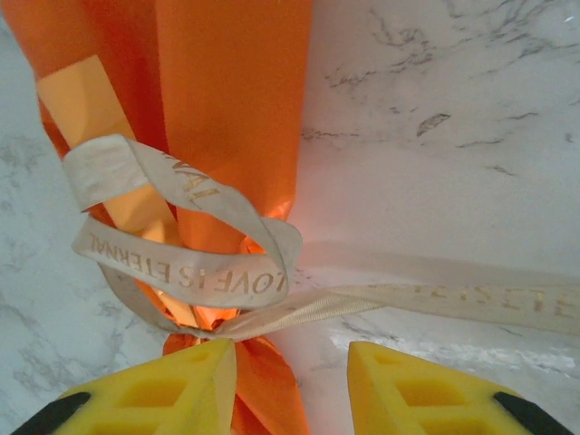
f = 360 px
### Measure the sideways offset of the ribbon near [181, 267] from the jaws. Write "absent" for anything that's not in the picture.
47 mm left

